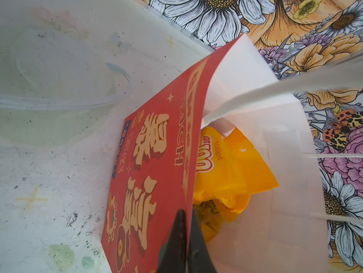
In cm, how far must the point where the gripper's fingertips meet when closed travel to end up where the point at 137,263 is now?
6.6

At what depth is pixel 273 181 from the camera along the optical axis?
7.50 inches

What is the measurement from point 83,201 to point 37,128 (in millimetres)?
130

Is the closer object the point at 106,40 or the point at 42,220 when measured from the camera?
the point at 42,220

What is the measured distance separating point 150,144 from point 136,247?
0.084 metres

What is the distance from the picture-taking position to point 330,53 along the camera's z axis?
555 millimetres

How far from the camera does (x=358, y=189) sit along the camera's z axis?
525 millimetres

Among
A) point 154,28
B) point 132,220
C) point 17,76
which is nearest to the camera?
point 132,220

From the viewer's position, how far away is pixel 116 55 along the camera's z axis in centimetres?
33.3

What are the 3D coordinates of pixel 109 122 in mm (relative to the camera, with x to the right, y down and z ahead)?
(-140, -26, 303)

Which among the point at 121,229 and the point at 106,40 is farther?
the point at 106,40

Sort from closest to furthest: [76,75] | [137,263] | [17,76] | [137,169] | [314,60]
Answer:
[137,263], [137,169], [17,76], [76,75], [314,60]

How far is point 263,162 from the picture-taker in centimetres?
19.9

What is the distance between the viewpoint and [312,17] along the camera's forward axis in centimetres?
43.3

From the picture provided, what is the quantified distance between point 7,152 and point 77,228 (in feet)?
0.472

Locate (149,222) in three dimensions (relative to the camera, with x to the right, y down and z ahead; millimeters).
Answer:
(-24, 62, 122)

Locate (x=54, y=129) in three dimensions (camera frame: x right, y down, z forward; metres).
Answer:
(-0.206, -0.011, 0.256)

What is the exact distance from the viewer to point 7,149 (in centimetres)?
22.4

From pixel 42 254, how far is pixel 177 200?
26.3 cm

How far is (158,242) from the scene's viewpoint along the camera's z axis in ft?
0.347

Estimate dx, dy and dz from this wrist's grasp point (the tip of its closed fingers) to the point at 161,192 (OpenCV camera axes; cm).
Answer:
(-1.7, -0.9, 2.1)

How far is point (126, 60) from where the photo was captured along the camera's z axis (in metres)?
0.344

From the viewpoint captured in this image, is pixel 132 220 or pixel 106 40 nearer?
pixel 132 220

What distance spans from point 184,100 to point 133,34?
0.342 m

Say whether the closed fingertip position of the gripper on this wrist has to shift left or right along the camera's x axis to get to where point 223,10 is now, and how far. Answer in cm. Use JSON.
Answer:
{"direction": "right", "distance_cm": 12.0}

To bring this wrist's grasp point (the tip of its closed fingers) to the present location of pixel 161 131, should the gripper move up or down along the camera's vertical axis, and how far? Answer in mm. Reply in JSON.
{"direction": "up", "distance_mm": 52}

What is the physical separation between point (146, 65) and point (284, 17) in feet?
1.435
